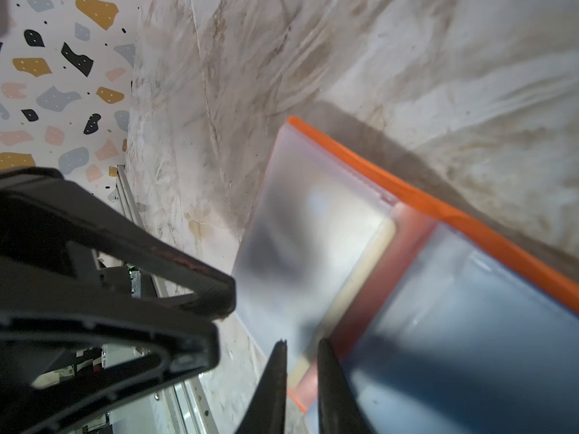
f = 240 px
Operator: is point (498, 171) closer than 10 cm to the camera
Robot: Yes
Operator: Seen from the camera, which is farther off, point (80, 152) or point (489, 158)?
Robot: Point (80, 152)
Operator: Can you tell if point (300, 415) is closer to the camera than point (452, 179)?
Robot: No
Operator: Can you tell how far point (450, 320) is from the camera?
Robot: 6.0 cm
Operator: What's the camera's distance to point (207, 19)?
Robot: 20.1 cm
